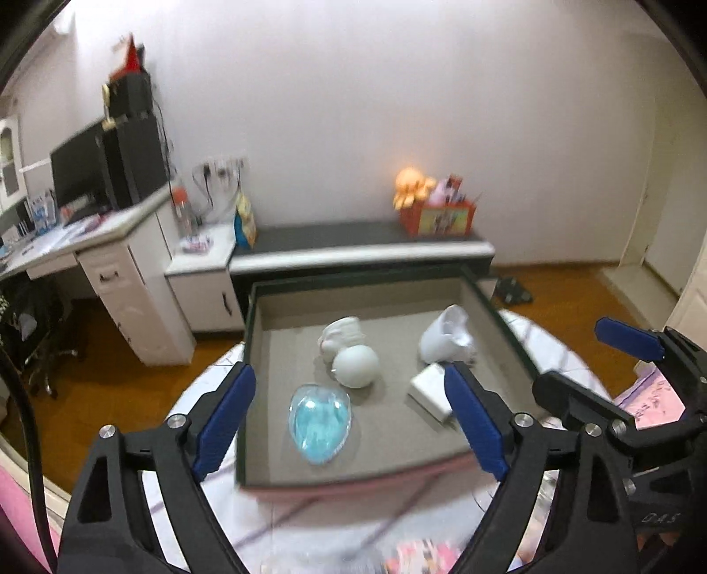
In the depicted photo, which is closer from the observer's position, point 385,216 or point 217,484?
point 217,484

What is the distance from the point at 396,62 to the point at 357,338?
4.008 feet

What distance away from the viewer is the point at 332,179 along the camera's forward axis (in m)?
1.176

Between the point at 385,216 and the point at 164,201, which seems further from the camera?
the point at 385,216

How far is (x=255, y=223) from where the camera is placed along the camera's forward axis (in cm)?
125.5

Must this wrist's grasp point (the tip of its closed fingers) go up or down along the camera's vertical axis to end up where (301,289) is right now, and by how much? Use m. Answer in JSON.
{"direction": "up", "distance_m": 0.036}

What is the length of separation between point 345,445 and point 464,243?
1.119 metres

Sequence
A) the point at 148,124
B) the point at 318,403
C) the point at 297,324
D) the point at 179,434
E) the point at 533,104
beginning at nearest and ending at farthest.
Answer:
the point at 179,434, the point at 318,403, the point at 297,324, the point at 148,124, the point at 533,104

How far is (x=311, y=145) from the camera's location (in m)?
1.067

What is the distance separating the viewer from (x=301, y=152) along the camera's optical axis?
107.8 centimetres

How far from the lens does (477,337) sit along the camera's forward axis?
30.6cm

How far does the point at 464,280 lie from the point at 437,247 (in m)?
0.821

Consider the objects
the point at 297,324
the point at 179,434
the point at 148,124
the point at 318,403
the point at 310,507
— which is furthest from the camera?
the point at 148,124

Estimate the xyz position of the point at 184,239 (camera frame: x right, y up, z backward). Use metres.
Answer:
(-0.740, 0.235, -1.071)

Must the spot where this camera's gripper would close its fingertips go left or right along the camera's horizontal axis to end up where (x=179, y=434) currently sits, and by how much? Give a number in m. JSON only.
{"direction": "left", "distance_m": 0.049}

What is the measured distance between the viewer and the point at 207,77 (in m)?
0.779

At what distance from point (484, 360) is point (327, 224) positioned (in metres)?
1.107

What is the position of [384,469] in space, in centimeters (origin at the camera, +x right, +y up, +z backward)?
(3.1, -15.1, -19.4)

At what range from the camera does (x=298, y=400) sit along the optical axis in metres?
0.245

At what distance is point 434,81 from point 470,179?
1.802 feet

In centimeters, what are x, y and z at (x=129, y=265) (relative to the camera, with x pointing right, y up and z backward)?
(-75.4, 9.0, -72.1)

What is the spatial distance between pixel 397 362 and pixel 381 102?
1.140 meters

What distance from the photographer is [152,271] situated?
849 mm

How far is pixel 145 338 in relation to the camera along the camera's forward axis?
3.077 ft

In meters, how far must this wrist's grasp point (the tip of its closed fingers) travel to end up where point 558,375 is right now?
0.101

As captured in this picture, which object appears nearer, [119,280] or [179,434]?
[179,434]

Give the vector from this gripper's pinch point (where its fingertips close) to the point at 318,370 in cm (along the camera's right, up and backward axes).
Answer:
(-3.0, -5.0, -15.0)
